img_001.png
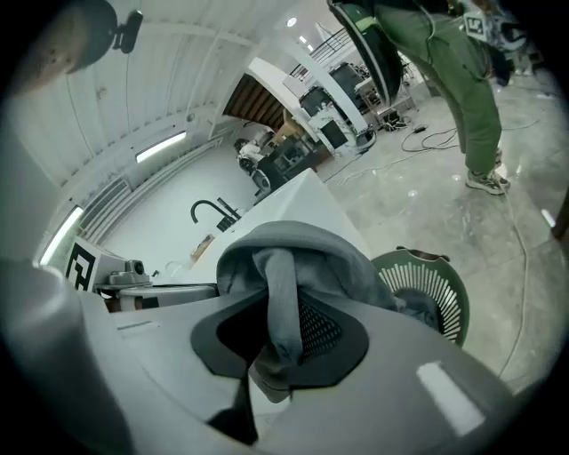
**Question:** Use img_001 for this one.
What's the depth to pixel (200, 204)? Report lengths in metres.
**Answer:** 3.21

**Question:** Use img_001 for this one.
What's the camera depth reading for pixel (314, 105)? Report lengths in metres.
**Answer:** 2.04

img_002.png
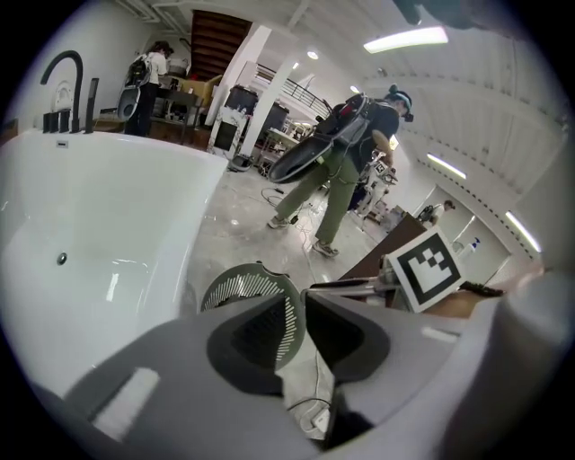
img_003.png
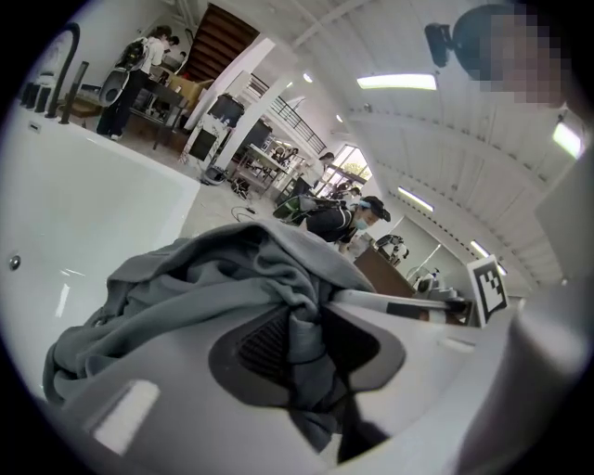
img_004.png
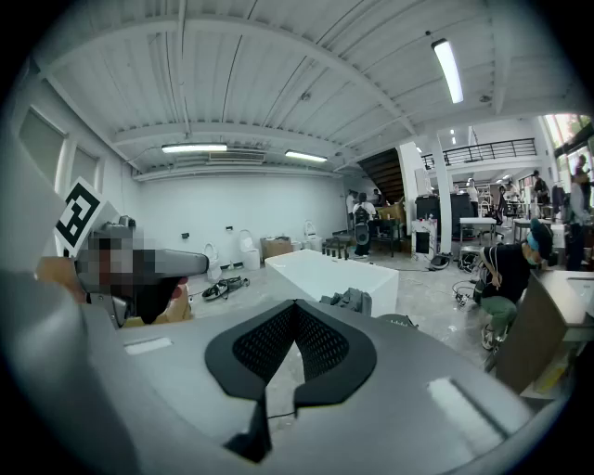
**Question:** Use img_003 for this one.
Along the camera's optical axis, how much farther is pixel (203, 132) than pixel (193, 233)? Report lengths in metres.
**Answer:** 0.53

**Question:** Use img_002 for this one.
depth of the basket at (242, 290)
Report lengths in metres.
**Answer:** 0.53

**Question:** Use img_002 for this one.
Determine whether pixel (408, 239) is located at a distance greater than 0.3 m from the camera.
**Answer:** Yes.

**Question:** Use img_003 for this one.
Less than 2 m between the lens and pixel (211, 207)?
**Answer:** Yes.

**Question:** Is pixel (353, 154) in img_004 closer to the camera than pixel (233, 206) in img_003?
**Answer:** No.

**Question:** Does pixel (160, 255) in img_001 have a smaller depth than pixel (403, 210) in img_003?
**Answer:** Yes.

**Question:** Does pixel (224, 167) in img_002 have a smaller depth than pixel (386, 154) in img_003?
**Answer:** Yes.

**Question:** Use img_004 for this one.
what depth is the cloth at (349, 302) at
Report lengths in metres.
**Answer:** 0.69

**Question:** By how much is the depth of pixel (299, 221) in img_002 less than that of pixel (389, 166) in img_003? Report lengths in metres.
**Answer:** 1.84

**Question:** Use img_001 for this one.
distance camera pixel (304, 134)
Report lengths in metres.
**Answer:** 2.59

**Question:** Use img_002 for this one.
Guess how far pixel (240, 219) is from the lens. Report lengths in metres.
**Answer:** 1.08

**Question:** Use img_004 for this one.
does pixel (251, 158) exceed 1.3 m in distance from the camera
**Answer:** Yes.

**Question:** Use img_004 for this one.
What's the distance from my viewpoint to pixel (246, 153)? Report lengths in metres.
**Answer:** 2.78

